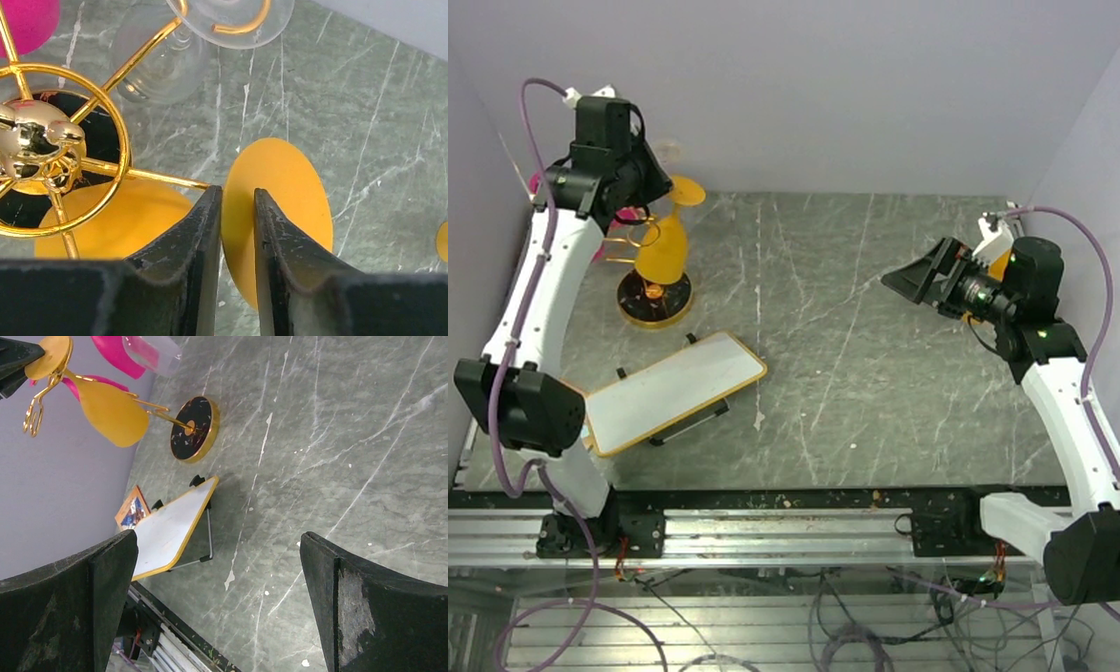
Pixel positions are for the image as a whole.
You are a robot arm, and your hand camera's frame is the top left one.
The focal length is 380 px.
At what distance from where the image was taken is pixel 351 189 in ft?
1.879

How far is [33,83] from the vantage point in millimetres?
396

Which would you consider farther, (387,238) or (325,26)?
(387,238)

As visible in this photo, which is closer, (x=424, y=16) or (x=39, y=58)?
(x=39, y=58)

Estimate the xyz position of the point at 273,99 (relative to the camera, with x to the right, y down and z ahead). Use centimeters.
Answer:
(7.0, -9.6, 52.0)

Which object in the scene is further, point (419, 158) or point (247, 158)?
point (419, 158)

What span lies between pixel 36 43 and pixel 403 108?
1.861 ft

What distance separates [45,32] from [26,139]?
18.6 centimetres

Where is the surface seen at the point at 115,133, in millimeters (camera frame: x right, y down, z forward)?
(-119, -39, 415)

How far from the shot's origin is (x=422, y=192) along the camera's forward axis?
0.638 m

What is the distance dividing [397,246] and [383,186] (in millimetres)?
104

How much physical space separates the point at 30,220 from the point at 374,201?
481mm

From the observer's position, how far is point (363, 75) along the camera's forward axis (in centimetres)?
58.8

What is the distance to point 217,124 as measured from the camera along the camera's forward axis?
1.597 feet

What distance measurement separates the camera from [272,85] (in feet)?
1.708

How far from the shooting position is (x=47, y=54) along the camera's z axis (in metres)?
0.409

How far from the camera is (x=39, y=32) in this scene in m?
0.258
